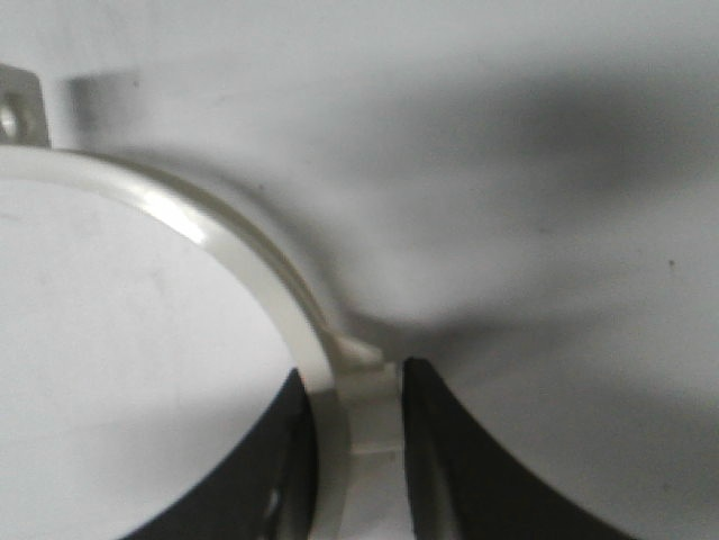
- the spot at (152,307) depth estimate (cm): 13
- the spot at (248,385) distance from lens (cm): 14
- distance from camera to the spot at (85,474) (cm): 14
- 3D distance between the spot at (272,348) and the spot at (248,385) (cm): 1
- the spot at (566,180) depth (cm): 13
